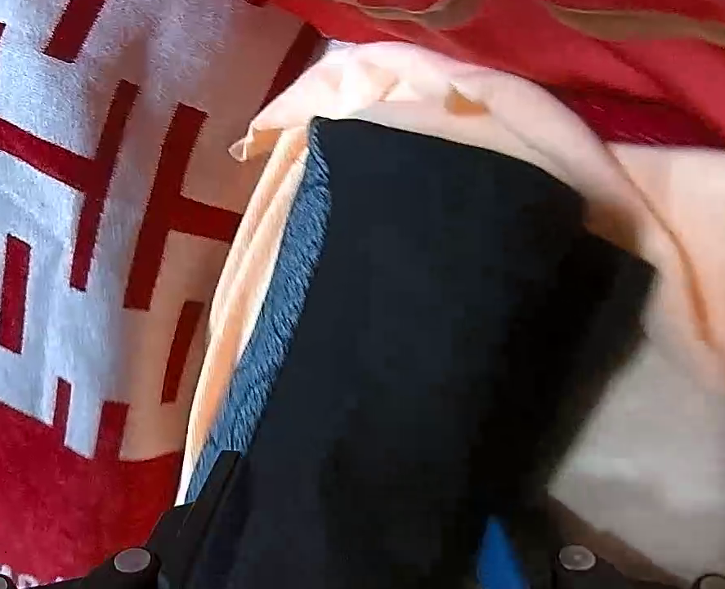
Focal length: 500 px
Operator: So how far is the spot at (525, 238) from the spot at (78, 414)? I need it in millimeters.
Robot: about 325 millimetres
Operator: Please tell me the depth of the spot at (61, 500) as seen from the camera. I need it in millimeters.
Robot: about 332 millimetres
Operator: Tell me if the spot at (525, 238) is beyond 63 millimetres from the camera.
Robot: yep
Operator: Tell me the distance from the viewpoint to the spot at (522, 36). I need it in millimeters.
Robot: about 87 millimetres
